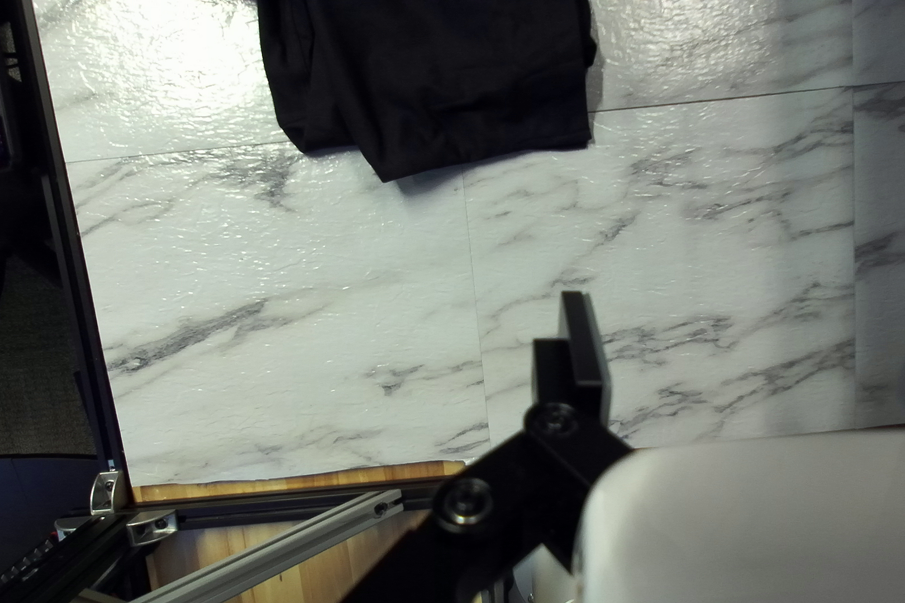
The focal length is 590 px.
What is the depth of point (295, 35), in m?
0.44
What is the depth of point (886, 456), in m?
0.08
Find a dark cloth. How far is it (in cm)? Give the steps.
Pixel: (438, 82)
Opposite edges: (271, 91), (585, 91)
Span in the image = 585 - 271 = 314 px
Actual span ≈ 23.7 cm
Depth = focal length * actual span / span in the image = 590 * 23.7 / 314 = 44.5 cm
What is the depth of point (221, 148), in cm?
45.5
